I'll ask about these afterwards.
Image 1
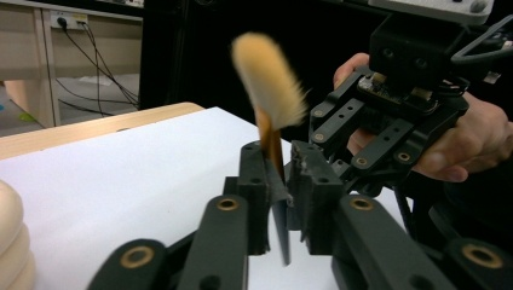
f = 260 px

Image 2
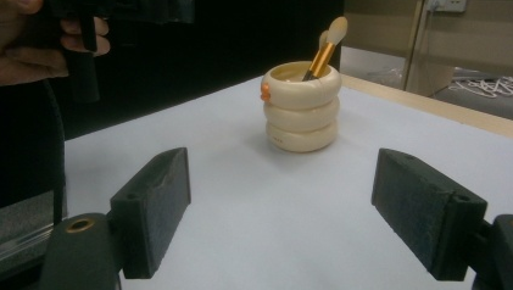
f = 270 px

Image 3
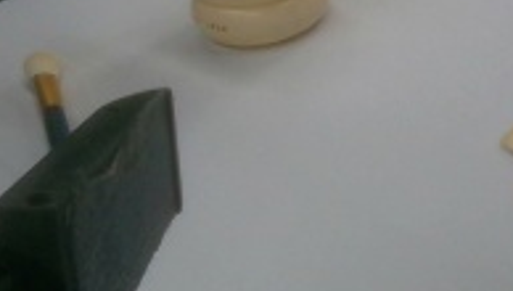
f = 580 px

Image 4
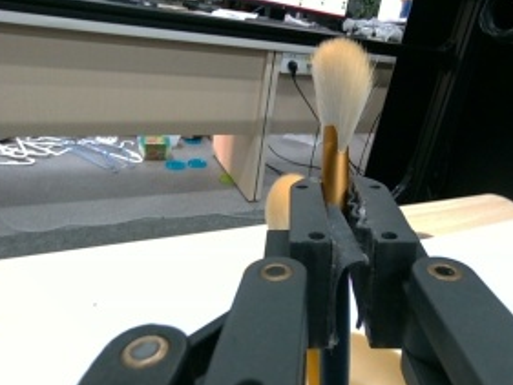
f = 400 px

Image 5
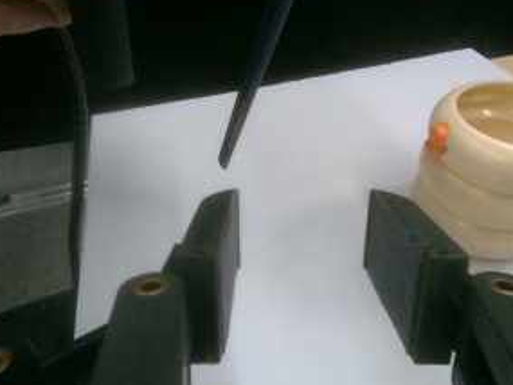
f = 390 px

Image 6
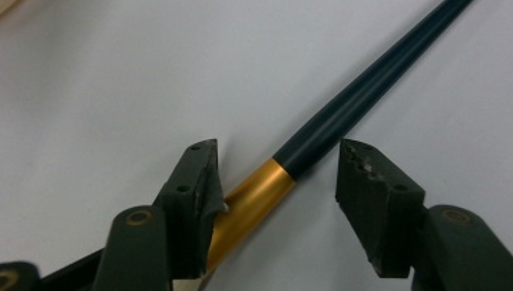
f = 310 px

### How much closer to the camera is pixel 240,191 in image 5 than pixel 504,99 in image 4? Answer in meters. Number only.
0.779

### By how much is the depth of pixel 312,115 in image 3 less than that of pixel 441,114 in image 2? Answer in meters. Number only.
0.111

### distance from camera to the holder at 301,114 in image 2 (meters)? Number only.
0.326

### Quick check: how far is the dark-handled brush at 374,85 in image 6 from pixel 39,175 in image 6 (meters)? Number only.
0.131

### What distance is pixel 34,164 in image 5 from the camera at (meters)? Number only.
1.462

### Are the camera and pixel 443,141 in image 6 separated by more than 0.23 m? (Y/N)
N

